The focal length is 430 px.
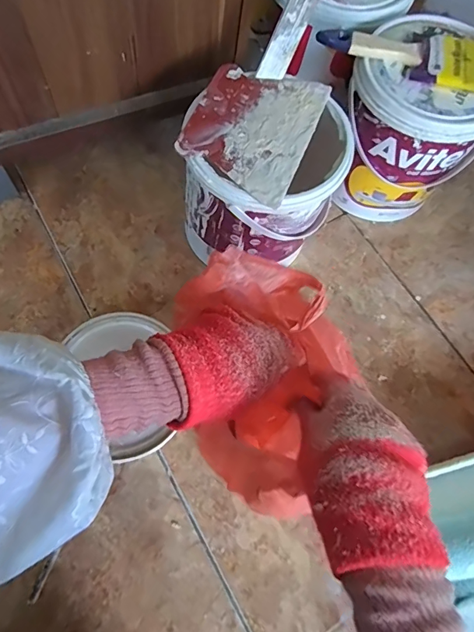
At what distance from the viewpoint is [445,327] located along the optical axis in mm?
619

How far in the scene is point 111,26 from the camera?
0.44 metres

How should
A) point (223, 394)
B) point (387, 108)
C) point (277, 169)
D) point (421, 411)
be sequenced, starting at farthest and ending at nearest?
1. point (421, 411)
2. point (387, 108)
3. point (277, 169)
4. point (223, 394)

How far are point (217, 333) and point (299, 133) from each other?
25.0 cm

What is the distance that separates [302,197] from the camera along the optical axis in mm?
432

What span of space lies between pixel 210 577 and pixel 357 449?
30.7 cm

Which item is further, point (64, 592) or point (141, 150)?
point (141, 150)

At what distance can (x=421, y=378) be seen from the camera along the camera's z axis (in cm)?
59.0

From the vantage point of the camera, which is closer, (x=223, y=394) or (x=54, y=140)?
(x=223, y=394)

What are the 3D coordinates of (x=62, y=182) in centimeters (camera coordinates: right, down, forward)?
(-26.4, -20.3, 61.9)

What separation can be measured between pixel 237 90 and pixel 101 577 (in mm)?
551

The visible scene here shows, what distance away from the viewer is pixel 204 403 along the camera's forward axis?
306mm

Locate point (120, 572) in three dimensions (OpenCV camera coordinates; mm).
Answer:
(-127, 275, 479)

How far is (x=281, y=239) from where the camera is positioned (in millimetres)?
505

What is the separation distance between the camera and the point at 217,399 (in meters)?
0.32

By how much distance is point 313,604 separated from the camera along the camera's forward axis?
1.620 feet

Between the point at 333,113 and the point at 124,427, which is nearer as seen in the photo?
the point at 124,427

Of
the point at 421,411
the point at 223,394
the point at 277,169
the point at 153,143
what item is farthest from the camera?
the point at 153,143

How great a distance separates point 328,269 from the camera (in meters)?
0.63

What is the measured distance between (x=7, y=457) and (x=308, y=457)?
7.42 inches

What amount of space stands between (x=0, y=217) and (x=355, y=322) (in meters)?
0.52

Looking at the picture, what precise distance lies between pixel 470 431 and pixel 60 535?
1.697 ft

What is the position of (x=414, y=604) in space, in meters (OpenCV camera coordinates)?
(0.092, 0.150, 0.247)
